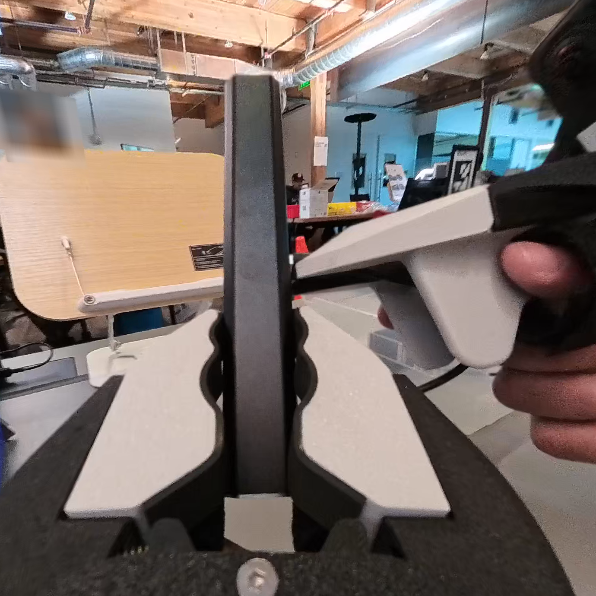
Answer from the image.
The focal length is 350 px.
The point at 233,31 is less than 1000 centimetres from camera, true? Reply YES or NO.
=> YES
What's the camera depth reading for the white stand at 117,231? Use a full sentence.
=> In this image, the depth of the white stand at 117,231 is roughly 46.5 centimetres.
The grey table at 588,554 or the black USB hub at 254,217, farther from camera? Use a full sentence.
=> From the camera's viewpoint, the farther of the grey table at 588,554 and the black USB hub at 254,217 is the grey table.
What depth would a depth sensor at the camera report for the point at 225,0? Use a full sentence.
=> In this image, the depth of the point at 225,0 is roughly 494.8 centimetres.
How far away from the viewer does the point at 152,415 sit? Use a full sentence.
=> The point at 152,415 appears at a camera distance of 7.5 centimetres.
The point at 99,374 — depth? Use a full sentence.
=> The distance from the camera to the point at 99,374 is 48.2 centimetres.
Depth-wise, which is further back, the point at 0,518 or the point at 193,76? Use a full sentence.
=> Given the point at 0,518 and the point at 193,76, the farther one from the lens is the point at 193,76.
